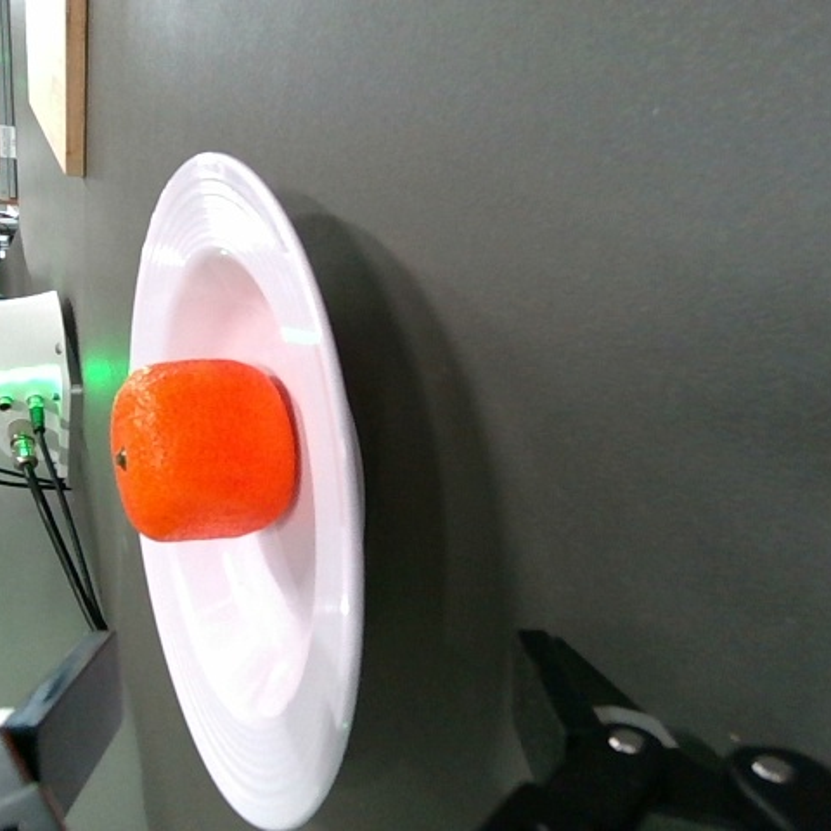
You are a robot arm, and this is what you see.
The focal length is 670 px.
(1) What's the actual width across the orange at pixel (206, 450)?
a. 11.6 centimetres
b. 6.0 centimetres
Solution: b.
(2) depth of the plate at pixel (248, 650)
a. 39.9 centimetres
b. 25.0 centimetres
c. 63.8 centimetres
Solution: b.
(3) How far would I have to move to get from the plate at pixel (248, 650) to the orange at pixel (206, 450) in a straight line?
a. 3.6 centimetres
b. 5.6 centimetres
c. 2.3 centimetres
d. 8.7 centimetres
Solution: d.
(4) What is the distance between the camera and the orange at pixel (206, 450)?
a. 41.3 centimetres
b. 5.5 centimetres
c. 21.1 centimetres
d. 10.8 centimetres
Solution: c.
